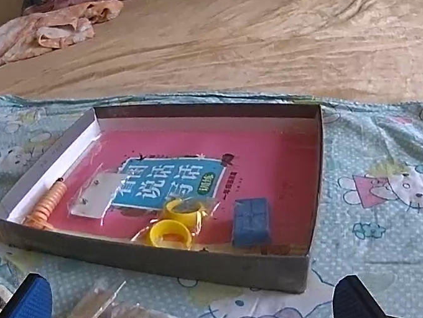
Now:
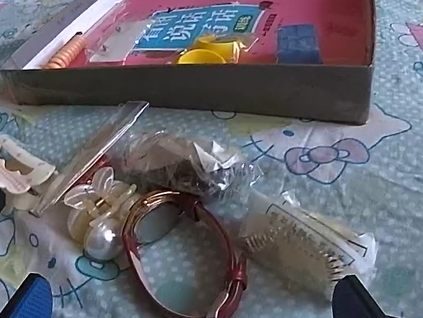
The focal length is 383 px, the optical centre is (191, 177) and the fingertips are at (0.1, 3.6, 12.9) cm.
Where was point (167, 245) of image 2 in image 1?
out of view
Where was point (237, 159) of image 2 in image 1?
out of view
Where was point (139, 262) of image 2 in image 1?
out of view
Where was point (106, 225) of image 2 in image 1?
out of view
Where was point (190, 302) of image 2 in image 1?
out of view
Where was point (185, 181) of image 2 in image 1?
out of view
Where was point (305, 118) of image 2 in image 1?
[255, 287]
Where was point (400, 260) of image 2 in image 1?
out of view
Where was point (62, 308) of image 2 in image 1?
out of view
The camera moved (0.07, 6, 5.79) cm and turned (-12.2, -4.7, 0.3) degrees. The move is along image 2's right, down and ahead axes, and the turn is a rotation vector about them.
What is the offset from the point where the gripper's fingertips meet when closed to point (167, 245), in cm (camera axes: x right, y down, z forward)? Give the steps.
Match in image 1: out of view, so can't triangulate
Depth by eye ~ 19.5 cm
Right of the camera = (x - centre x) * depth / focal length = (167 - 191) * 19.5 / 383 = -1.2 cm
Down from the camera = (y - centre y) * depth / focal length = (245 - 177) * 19.5 / 383 = 3.5 cm
Offset = (right, down, depth) - fingertips = (-1.2, 3.5, 19.5) - (0.1, 3.6, 12.9) = (-1.3, -0.1, 6.6) cm
Is that point where the fingertips would close? no
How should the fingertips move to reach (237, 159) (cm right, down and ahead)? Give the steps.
Match in image 1: out of view, so can't triangulate
Depth by eye ~ 18.5 cm
Right of the camera = (x - centre x) * depth / focal length = (237 - 191) * 18.5 / 383 = 2.2 cm
Down from the camera = (y - centre y) * depth / focal length = (159 - 177) * 18.5 / 383 = -0.9 cm
Offset = (right, down, depth) - fingertips = (2.2, -0.9, 18.5) - (0.1, 3.6, 12.9) = (2.1, -4.5, 5.6) cm
Is that point where the fingertips would close? no
